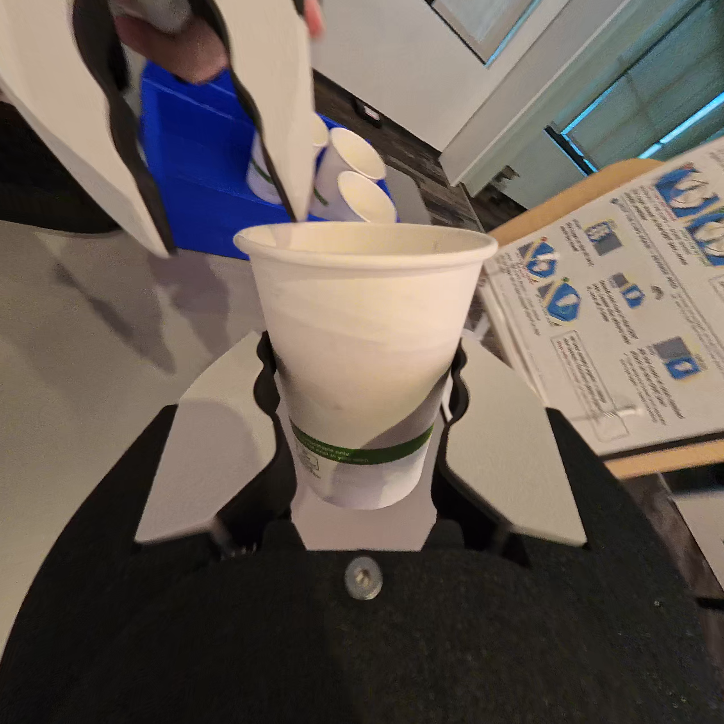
1. What's the depth of the spot at (x=324, y=488) in this frame? Answer in m.
0.13
2. How far off is the spot at (x=620, y=501) from the spot at (x=576, y=30)? Answer in m.
3.68
3. How far back from the lens is the spot at (x=426, y=205)? Answer in m.
2.61
4. what is distance of the spot at (x=385, y=86) to the camera
Answer in m.
2.59
5. Judging by depth only, is the spot at (x=647, y=119) nearer to the viewer than the spot at (x=576, y=30)?
No.
6. For this image, determine the depth of the spot at (x=239, y=237). Answer in m.
0.09
7. What's the 3D distance the spot at (x=647, y=119) to the spot at (x=426, y=205)? Answer in m.
3.26
